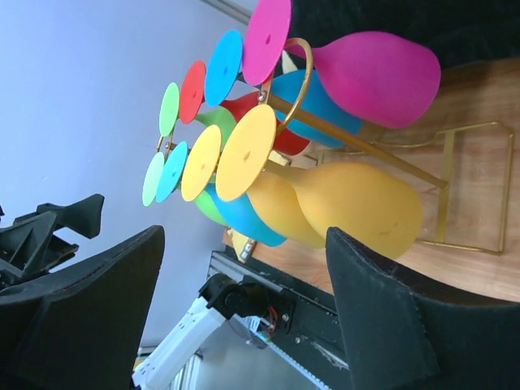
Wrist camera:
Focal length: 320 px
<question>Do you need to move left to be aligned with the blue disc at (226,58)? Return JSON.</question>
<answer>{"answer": true}</answer>
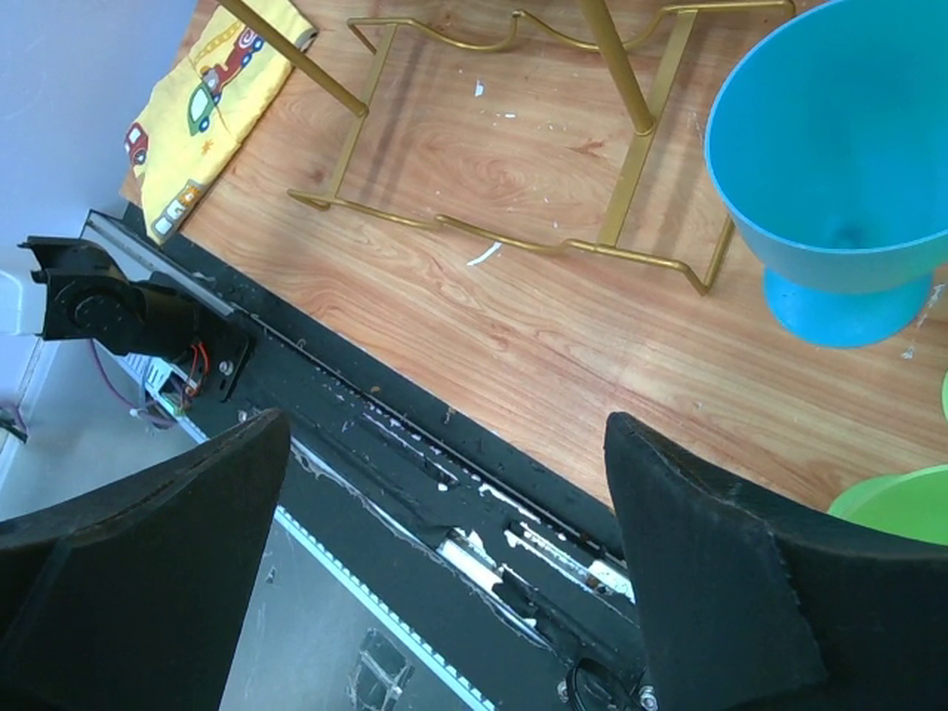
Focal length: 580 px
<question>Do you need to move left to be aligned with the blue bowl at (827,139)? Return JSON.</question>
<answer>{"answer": false}</answer>
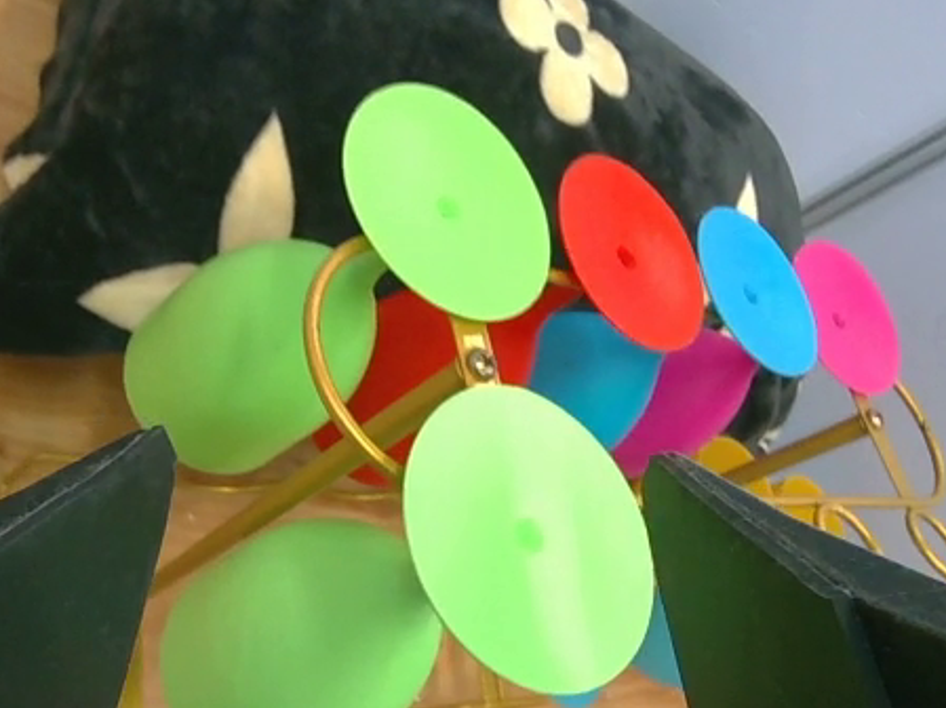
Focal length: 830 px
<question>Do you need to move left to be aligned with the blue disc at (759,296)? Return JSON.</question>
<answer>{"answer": false}</answer>
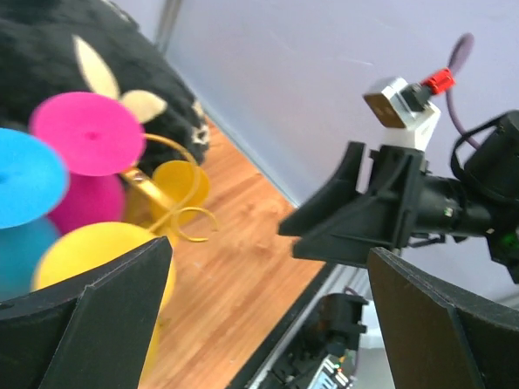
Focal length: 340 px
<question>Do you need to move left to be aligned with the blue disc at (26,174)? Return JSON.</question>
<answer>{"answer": true}</answer>
